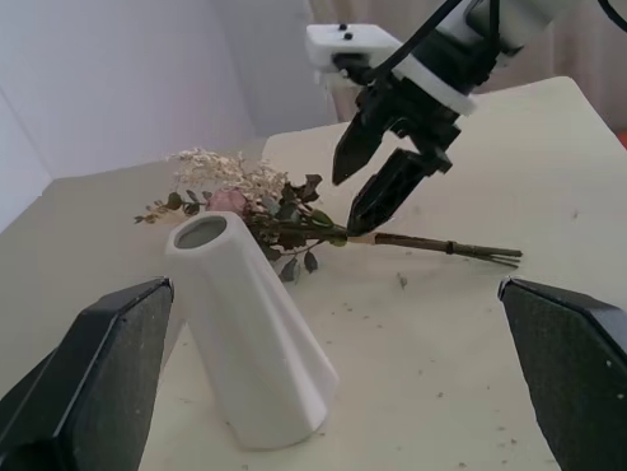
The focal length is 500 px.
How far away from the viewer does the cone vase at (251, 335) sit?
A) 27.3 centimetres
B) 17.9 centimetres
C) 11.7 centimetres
A) 27.3 centimetres

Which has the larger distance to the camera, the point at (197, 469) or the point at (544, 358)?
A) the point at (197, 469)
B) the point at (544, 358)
A) the point at (197, 469)

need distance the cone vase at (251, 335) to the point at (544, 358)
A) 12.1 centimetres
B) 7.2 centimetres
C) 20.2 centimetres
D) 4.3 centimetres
C) 20.2 centimetres

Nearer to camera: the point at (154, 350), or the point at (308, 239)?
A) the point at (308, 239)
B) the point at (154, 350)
B) the point at (154, 350)

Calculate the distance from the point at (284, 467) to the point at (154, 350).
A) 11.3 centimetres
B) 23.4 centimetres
B) 23.4 centimetres

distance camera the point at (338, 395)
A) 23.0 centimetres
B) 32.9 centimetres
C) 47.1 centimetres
B) 32.9 centimetres

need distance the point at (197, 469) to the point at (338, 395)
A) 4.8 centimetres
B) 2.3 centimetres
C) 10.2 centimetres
C) 10.2 centimetres

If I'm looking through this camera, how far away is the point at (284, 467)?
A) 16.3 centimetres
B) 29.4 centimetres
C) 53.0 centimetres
B) 29.4 centimetres

